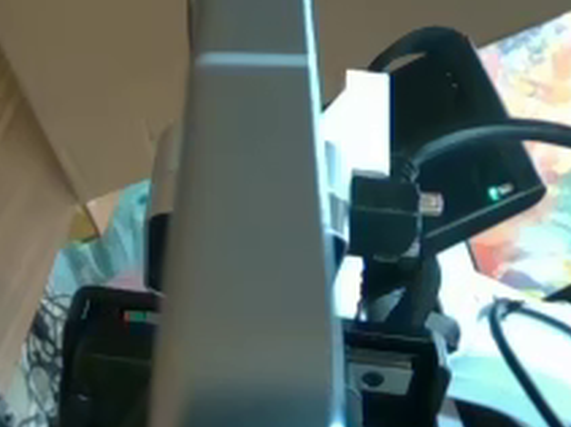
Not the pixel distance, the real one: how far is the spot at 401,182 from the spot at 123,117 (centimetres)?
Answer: 84.3
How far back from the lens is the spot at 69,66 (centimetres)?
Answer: 96.9
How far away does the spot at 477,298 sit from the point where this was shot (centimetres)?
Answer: 41.9
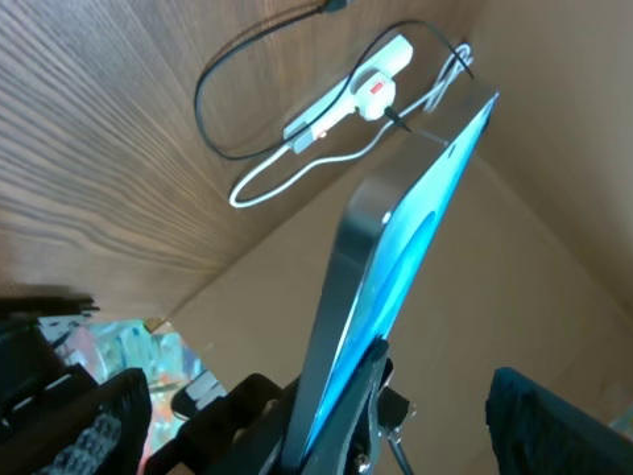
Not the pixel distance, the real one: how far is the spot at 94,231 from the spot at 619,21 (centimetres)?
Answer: 65.9
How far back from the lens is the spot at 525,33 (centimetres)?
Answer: 65.2
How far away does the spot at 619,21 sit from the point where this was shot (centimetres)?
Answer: 51.7
